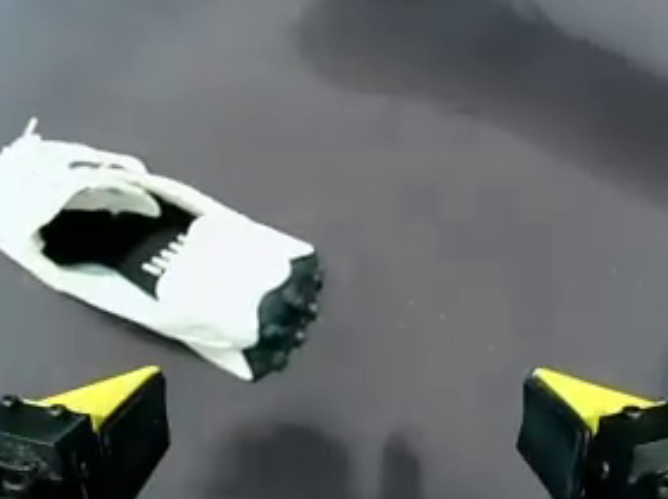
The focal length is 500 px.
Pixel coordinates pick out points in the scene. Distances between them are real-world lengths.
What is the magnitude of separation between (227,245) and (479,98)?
20.2 centimetres

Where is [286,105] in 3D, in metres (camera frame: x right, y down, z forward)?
(-0.035, -0.104, 0.353)

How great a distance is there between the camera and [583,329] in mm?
273

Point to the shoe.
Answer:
[148, 260]

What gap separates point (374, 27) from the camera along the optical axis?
1.171ft

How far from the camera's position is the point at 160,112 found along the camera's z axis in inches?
14.86

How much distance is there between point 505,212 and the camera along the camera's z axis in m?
0.301

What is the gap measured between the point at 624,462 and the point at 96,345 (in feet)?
1.142

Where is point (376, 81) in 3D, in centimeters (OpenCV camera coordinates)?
(3.0, -11.9, 34.4)

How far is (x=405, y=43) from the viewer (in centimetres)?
34.8

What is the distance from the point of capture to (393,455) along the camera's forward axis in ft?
0.910

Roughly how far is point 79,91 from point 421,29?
0.309m

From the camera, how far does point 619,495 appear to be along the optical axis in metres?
0.065

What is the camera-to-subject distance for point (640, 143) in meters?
0.292

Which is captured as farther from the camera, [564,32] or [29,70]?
[29,70]

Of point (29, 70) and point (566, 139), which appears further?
point (29, 70)

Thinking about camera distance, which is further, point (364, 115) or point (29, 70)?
point (29, 70)

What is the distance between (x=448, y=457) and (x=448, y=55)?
270 millimetres
